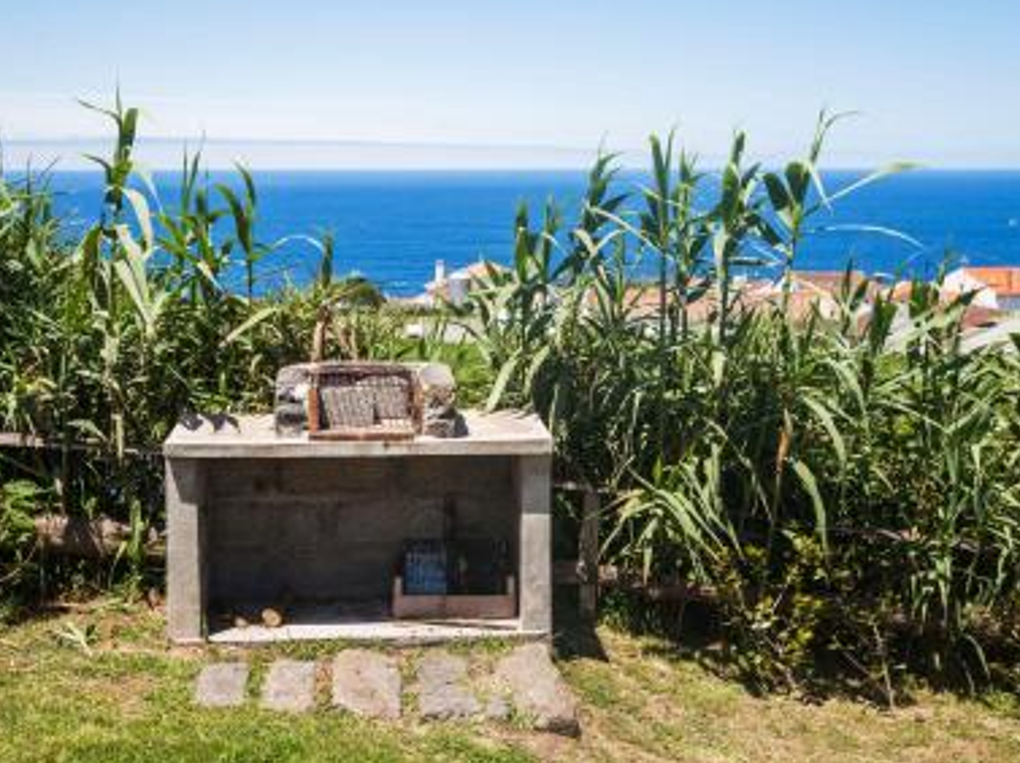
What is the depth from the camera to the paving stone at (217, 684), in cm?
429.9
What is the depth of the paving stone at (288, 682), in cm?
431.2
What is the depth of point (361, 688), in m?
4.359
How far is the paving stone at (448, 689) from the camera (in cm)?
433.2
